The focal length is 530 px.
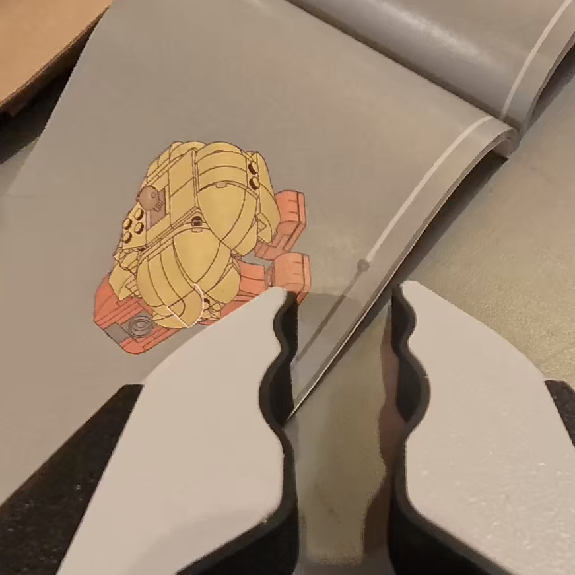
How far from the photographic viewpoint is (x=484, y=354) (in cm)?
9.6

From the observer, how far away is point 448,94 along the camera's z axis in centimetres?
15.1

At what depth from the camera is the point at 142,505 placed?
7.3cm

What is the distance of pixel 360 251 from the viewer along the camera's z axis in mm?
140

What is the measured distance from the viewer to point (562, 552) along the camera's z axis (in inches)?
2.35

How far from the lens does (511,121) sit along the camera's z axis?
0.147 meters

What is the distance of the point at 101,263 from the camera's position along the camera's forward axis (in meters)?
0.176
